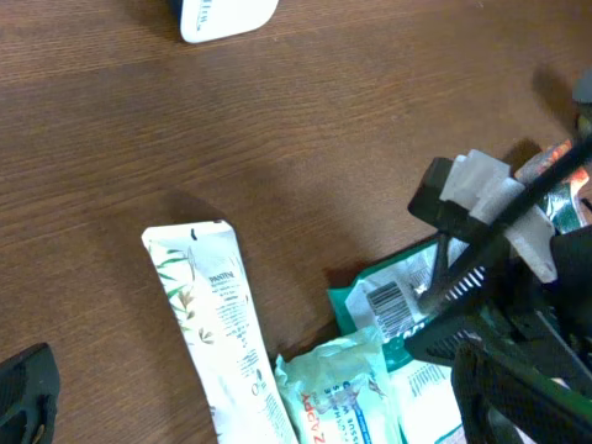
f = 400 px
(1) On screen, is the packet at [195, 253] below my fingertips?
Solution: No.
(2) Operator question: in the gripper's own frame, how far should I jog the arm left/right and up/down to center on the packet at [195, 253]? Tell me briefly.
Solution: Move 38mm left and 53mm down.
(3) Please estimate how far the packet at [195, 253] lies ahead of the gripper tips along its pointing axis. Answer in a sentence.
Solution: The fingertips would draw even with the packet at [195, 253] after a forward move of 141mm.
